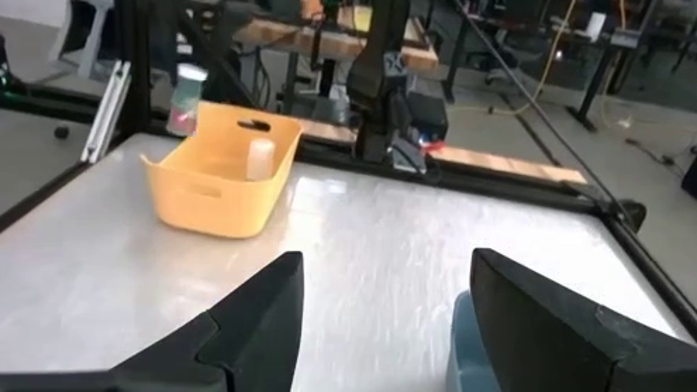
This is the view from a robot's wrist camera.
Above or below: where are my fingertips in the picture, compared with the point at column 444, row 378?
above
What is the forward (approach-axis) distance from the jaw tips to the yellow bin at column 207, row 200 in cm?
33.5 cm
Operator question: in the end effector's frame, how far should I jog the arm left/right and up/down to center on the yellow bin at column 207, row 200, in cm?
left 15.7 cm and down 11.0 cm
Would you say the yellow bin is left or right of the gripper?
left
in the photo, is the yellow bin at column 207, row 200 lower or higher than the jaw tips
higher
